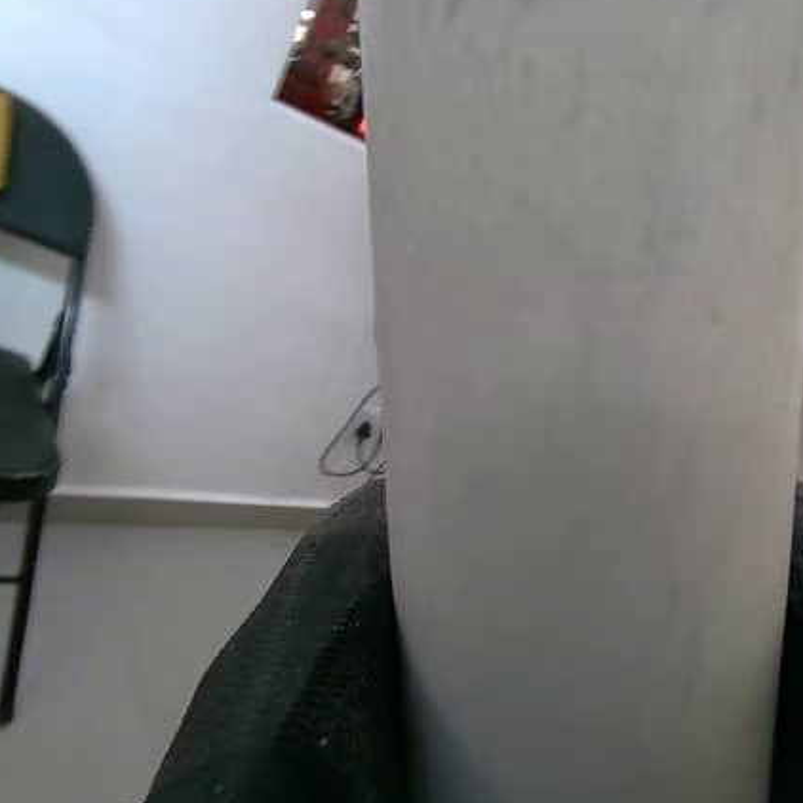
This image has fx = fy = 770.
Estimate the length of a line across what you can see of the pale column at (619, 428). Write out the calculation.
Physical size ≈ 3.4 cm
Edge pixels: (387, 428), (796, 428)
Apparent size = 796 − 387 = 409 px
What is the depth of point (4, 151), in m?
0.97
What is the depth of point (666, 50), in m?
0.05
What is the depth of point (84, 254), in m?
1.08
